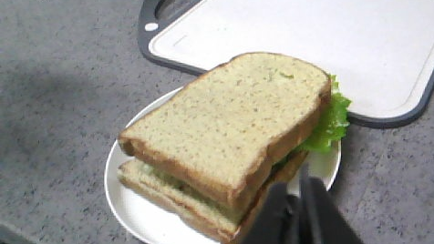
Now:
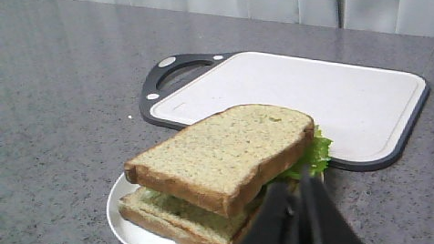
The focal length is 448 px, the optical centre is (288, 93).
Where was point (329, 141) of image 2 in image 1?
[348, 102]
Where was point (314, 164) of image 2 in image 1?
[330, 130]
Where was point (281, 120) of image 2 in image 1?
[293, 78]
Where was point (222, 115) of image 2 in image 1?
[226, 67]
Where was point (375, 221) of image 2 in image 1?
[395, 194]
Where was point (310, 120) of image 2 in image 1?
[326, 79]
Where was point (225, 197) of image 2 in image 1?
[230, 191]
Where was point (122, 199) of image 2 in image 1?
[121, 168]
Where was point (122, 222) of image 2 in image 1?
[123, 192]
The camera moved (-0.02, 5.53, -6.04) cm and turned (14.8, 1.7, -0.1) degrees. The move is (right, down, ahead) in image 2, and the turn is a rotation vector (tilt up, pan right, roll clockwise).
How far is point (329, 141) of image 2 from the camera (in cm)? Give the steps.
Match in image 1: (348, 102)
Lens distortion: small
Corrected for the turn = (348, 102) rotated by (-14.8, -1.7, 0.1) degrees = (336, 221)
Parallax in y = 221 - 141 = 80 px
Pixels from centre = 221 - 93 = 128 px
Depth = (focal length * move down - pixels from centre * move ahead) / parallax = (448 * 5.53 - 128 * (-6.04)) / 80 = (2477.44 - (-773.12)) / 80 = 3250.56 / 80 = 40.6 cm
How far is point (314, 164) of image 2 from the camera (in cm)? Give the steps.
Match in image 1: (330, 130)
Lens distortion: small
Corrected for the turn = (330, 130) rotated by (-14.8, -1.7, 0.1) degrees = (318, 252)
Parallax in y = 252 - 164 = 88 px
Pixels from centre = 252 - 93 = 159 px
Depth = (focal length * move down - pixels from centre * move ahead) / parallax = (448 * 5.53 - 159 * (-6.04)) / 88 = (2477.44 - (-960.36)) / 88 = 3437.8 / 88 = 39.1 cm
